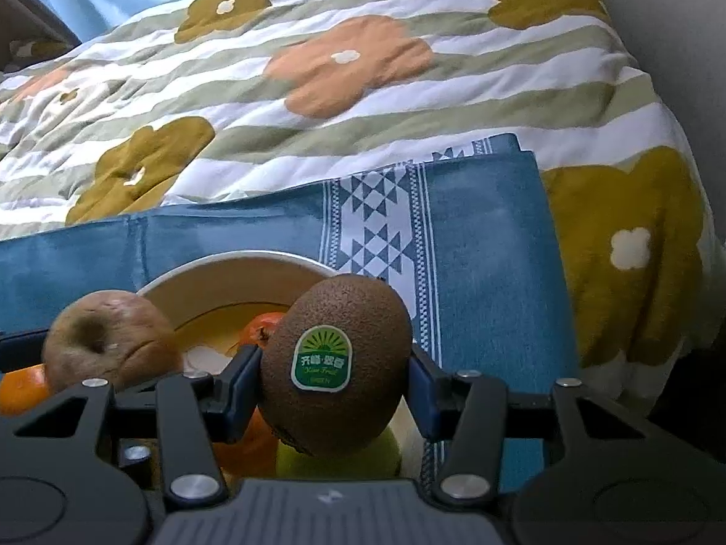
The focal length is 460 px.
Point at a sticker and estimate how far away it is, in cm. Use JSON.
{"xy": [323, 350], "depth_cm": 12.3}
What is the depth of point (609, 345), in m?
0.407
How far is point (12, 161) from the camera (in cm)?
96.1
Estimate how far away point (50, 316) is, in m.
0.330
